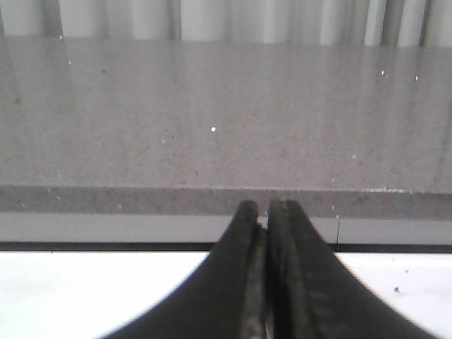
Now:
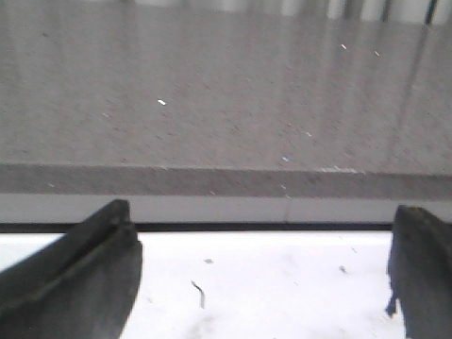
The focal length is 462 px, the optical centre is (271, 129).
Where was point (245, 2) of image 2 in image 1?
[285, 34]
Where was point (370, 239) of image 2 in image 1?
[421, 260]
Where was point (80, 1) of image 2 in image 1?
[132, 39]
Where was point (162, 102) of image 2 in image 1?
[213, 129]
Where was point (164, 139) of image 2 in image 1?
[218, 163]
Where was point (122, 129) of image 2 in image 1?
[179, 155]
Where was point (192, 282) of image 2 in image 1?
hidden
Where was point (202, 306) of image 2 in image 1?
hidden
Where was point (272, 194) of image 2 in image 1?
[322, 214]
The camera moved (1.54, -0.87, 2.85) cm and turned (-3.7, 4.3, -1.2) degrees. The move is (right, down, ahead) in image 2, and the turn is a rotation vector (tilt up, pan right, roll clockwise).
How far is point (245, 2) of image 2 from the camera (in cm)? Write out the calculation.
Match in image 1: (285, 34)
Lens distortion: small
Without the rotation = (285, 34) rotated by (3.7, -4.3, 1.2) degrees = (253, 2)
Parallax in x = 253 − 245 = 8 px, too small to triangulate
Estimated depth ≈ 108.0 cm
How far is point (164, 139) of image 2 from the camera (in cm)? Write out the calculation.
Match in image 1: (218, 163)
Lens distortion: small
Without the rotation = (218, 163) rotated by (3.7, -4.3, 1.2) degrees = (182, 132)
Parallax in x = 182 − 164 = 18 px
Pixels from centre = 182 − 271 = -89 px
Depth = (focal length × move right − pixels from centre × move ahead) / parallax = (462 × 1.54 − (-89) × 2.85) / 18 = (711.48 − (-253.65)) / 18 = 965.13 / 18 = 53.6 cm
